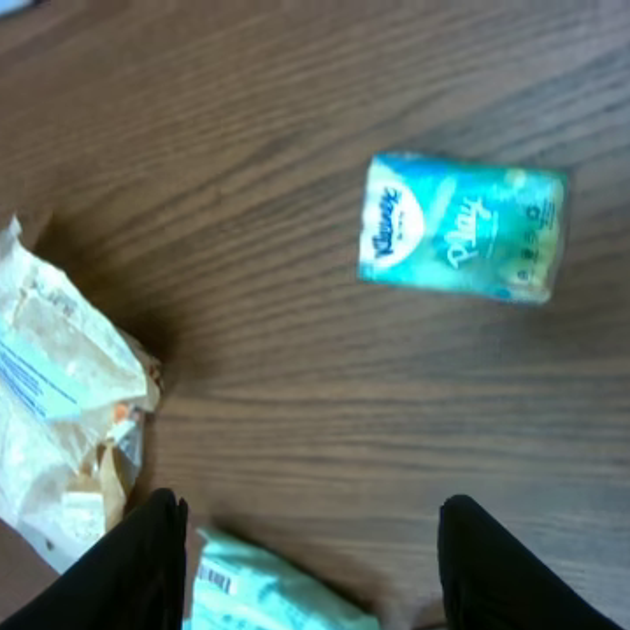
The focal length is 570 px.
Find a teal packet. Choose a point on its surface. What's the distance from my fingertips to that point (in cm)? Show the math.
Where the fingertips would meet: at (325, 522), depth ≈ 9.5 cm
Teal packet: at (462, 218), depth ≈ 21.4 cm
Ahead = object depth − fingertip depth = 21.4 − 9.5 = 11.9 cm
Right of the fingertips ≈ 5.1 cm
Down from the fingertips ≈ -7.1 cm
Total distance = √(ahead² + right² + down²) = √(11.9² + 5.1² + (-7.1)²) = 14.8 cm
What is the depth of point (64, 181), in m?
0.33
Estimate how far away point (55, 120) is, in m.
0.32
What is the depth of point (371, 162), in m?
0.25
